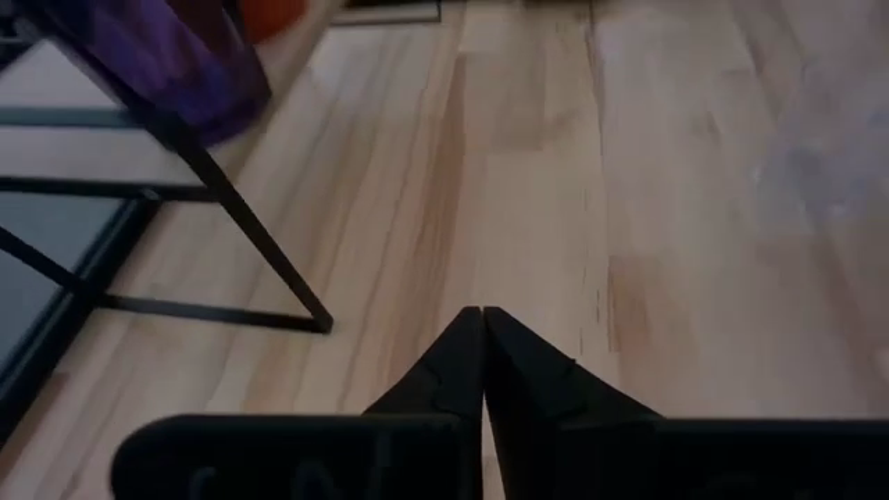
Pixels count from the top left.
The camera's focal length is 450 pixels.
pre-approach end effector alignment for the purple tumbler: Left: 11.9cm, up: 7.3cm
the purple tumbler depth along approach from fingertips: 9.4cm
